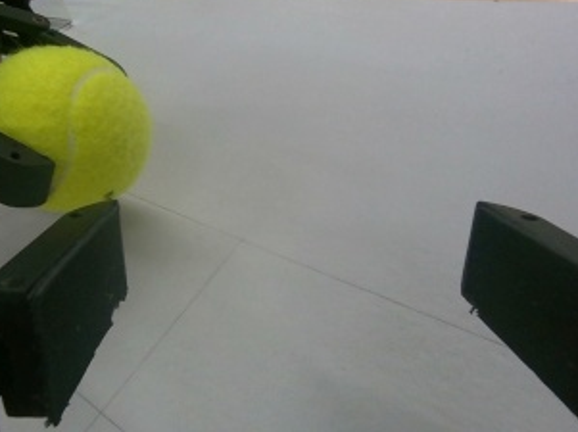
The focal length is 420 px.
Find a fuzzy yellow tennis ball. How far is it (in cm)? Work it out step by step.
Position in the image: (58, 100)
Edges: (18, 54), (123, 191)
Size in the image = sqrt((123 - 18)^2 + (191 - 54)^2) = 173 px
Real size: about 6.2 cm
Distance from the camera = focal length * real size / size in the image = 420 * 6.2 / 173 = 15.1 cm
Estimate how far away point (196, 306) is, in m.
0.182
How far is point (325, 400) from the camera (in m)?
0.145
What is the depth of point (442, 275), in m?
0.171
